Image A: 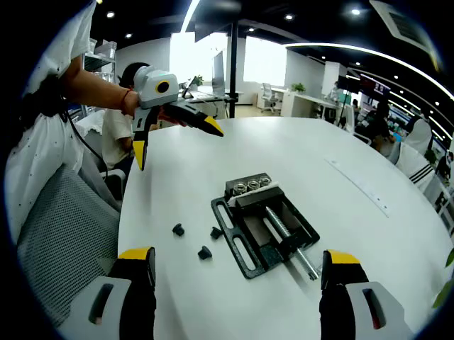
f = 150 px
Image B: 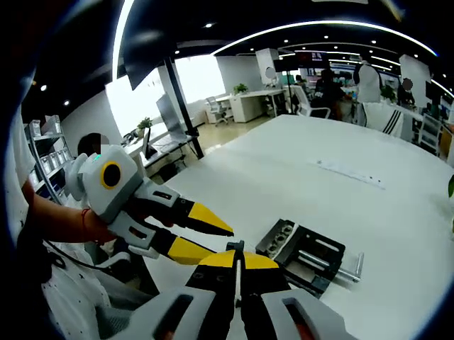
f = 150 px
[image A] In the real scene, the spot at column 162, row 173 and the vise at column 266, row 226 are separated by 26.9 cm, point to point.
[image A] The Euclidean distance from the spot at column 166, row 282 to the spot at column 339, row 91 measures 471.8 cm.
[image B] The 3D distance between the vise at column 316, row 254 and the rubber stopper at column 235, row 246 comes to 18.4 cm.
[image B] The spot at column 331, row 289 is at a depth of 16.8 cm.
